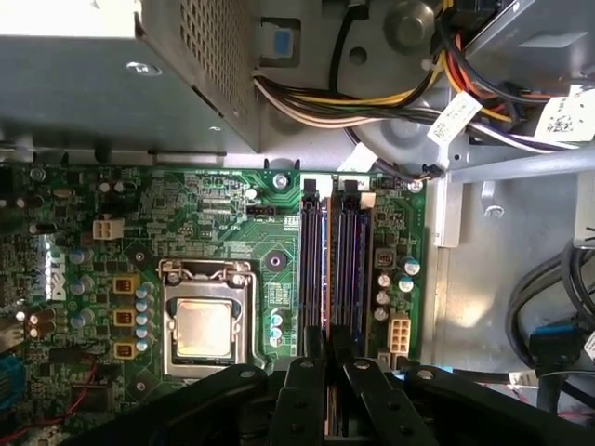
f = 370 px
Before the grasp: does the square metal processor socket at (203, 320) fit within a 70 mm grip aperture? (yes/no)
Yes.
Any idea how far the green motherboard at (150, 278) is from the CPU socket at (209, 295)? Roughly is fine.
Roughly 35 mm in a straight line.
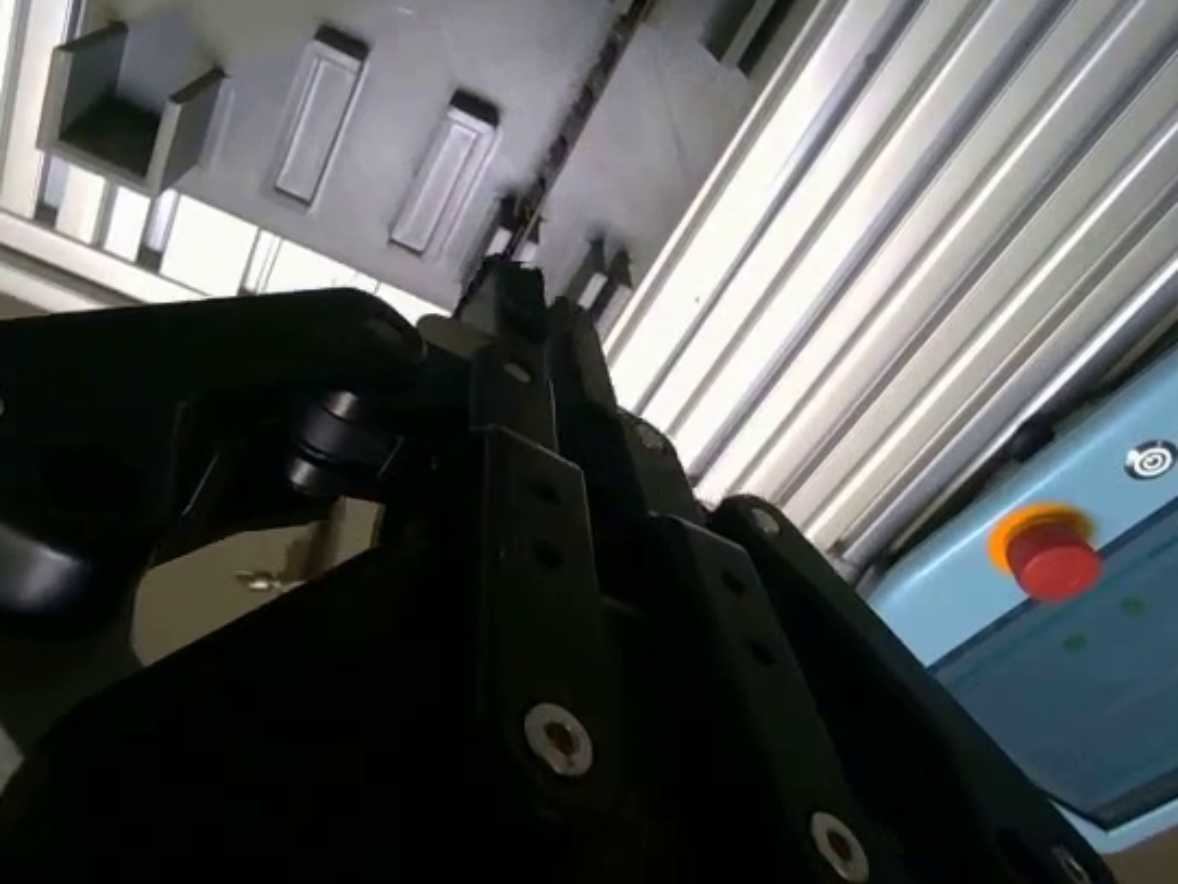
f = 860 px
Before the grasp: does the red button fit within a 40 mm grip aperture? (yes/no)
Yes.
